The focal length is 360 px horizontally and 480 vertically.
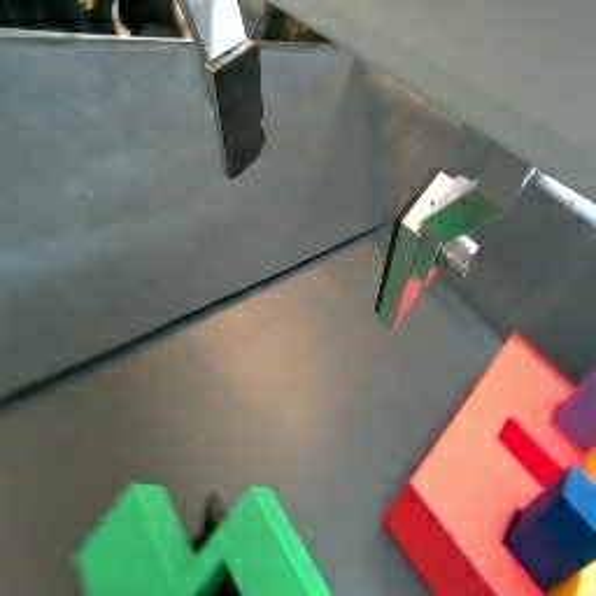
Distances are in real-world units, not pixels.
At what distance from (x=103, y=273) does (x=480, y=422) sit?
346 millimetres

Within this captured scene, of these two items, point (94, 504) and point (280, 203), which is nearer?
point (94, 504)

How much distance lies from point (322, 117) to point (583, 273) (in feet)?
1.15

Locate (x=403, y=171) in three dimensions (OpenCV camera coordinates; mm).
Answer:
(170, -143, 546)

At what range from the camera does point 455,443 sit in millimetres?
296

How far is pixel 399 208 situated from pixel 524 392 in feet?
0.90

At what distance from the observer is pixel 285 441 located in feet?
1.05

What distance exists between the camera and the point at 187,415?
0.31 meters

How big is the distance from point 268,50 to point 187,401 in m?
0.34

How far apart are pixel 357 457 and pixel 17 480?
0.26 m

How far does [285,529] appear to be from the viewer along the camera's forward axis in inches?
7.68

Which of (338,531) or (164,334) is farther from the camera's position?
(164,334)

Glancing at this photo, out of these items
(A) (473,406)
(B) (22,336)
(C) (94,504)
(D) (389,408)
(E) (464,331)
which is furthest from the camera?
(E) (464,331)

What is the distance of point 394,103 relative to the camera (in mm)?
544

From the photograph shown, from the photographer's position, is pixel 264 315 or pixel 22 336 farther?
pixel 264 315

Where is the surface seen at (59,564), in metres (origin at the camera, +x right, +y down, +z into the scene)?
(-0.147, 0.127, 0.228)

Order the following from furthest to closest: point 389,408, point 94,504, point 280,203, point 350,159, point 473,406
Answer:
point 350,159, point 280,203, point 389,408, point 473,406, point 94,504

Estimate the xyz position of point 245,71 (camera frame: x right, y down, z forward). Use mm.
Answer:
(-18, -68, 144)

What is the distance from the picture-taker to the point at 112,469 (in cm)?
26.8

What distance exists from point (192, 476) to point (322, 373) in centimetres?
15.0

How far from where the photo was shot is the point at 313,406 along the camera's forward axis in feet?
1.14

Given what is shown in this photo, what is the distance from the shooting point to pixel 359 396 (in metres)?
0.37

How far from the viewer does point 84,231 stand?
0.31 meters
